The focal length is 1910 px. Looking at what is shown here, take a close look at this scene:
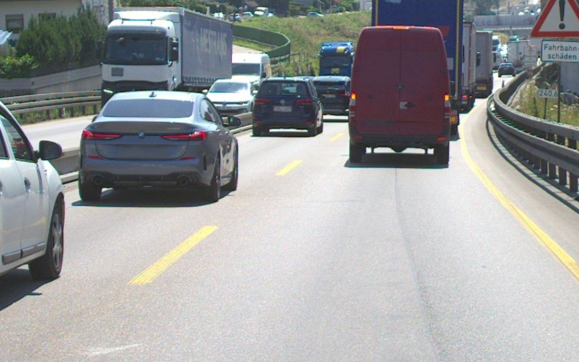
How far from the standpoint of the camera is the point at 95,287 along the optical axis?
567 inches

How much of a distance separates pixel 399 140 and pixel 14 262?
2345cm

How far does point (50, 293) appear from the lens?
14017 millimetres

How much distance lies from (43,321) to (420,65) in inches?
933

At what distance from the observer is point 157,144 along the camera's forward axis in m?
23.6

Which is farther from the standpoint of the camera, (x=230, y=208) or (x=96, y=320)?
(x=230, y=208)

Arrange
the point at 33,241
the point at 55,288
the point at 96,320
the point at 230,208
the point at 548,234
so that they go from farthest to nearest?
the point at 230,208, the point at 548,234, the point at 55,288, the point at 33,241, the point at 96,320

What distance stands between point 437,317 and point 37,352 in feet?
9.42

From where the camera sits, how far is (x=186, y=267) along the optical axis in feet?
52.2

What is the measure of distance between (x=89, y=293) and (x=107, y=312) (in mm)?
1086

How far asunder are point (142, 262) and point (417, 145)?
21.0m

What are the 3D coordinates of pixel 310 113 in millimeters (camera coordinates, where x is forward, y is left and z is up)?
(52199, -567, 1838)

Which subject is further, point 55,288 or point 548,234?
point 548,234

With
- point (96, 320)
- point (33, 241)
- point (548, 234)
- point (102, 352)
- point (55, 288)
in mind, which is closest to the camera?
point (102, 352)

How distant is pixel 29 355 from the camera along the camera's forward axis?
428 inches

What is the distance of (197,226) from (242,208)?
2.76m

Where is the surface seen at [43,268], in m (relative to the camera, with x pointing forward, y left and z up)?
(14.30, 1.83, -0.65)

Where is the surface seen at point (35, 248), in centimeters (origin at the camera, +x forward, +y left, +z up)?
(1360, 180, -47)

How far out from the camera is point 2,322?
12.4 metres

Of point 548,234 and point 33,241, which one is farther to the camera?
point 548,234

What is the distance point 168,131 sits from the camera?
23.6 m

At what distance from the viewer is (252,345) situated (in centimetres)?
1122

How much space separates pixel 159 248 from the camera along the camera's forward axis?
17659 mm
